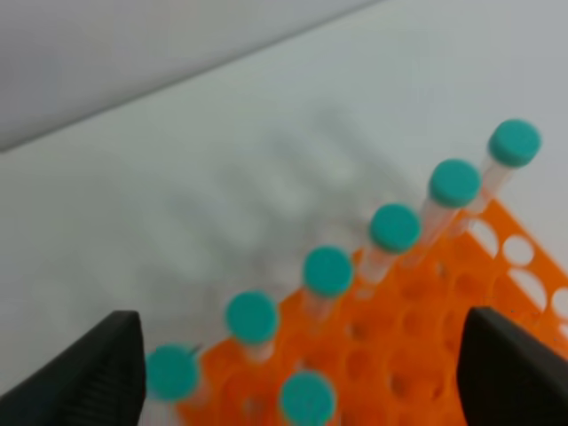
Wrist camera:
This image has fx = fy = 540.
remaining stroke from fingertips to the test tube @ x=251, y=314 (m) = 0.082
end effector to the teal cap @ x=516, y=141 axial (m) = 0.146
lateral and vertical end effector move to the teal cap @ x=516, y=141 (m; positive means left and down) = (-0.104, -0.008)
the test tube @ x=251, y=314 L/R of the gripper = left
